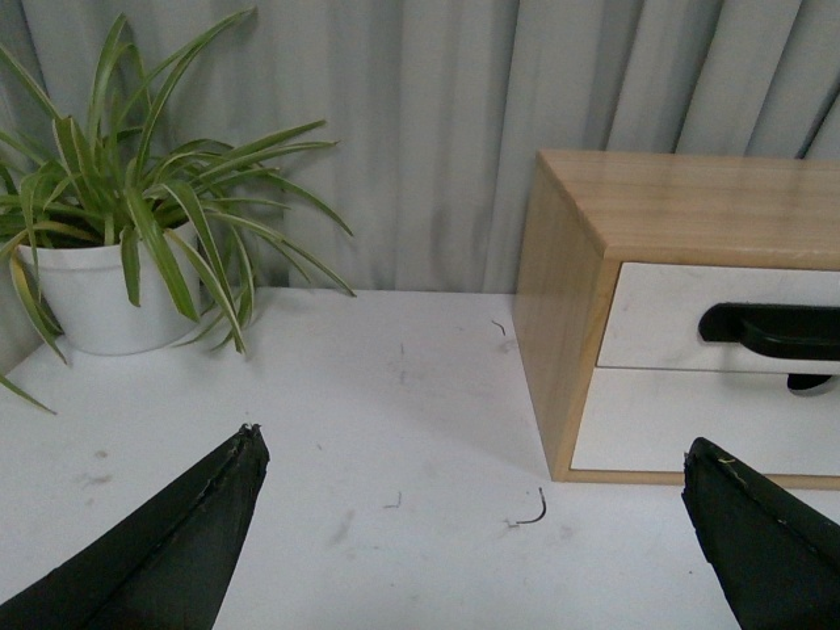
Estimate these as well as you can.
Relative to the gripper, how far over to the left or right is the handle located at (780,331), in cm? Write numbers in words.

Twenty-two centimetres to the right

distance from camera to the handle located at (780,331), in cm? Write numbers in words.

Thirty-three centimetres

